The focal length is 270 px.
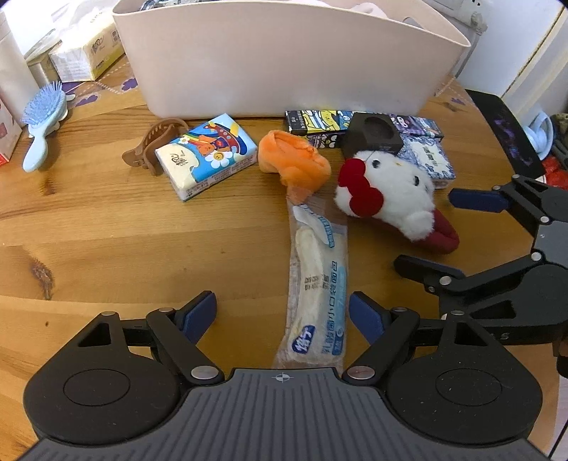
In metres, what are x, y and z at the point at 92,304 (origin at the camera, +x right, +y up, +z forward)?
(-0.141, -0.051, 0.160)

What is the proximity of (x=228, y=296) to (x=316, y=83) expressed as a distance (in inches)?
6.72

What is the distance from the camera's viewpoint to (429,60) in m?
0.150

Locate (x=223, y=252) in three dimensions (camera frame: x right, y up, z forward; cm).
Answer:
(-3.9, -1.0, 18.4)

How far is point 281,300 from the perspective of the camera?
0.176 m

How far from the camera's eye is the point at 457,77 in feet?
1.402

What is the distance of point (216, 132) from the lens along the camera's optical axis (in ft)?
0.622

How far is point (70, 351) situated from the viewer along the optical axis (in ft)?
0.189

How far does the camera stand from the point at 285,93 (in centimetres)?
19.0

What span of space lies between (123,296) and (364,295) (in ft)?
0.527

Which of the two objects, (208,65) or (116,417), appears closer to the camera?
(116,417)

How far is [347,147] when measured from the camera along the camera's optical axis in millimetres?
207

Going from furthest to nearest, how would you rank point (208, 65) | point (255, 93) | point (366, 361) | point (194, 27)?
point (255, 93), point (208, 65), point (194, 27), point (366, 361)

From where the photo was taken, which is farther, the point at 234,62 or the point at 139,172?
the point at 139,172

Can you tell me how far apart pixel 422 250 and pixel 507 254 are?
5.33 inches

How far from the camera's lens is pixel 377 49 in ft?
0.472

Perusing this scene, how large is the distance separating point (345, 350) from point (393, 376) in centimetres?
9.8

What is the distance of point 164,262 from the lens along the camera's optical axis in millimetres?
177

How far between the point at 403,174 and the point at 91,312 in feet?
0.801

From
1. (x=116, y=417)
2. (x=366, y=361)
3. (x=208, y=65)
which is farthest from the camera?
(x=208, y=65)

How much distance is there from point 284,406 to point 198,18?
18.9 cm

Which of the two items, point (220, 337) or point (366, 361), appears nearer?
point (366, 361)

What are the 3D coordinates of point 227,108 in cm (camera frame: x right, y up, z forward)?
(-4.3, 10.9, 20.3)
